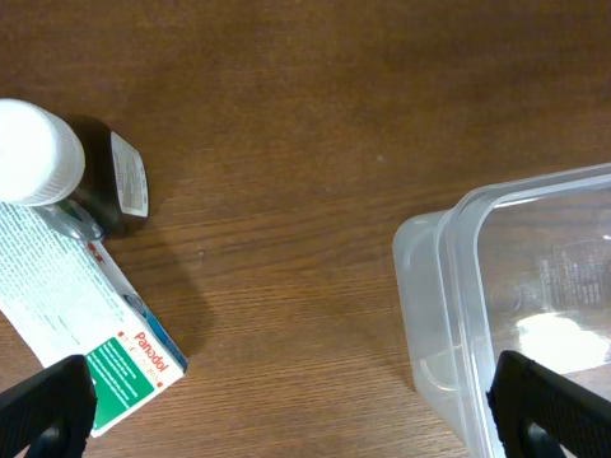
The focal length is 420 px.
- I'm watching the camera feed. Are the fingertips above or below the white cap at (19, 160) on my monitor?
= below
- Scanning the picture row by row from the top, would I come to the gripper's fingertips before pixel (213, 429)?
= yes
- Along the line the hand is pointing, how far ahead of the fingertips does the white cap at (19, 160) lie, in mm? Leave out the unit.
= 44
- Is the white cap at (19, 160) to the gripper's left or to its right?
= left
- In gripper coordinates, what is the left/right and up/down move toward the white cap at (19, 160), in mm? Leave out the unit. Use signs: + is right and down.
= (-79, -38)
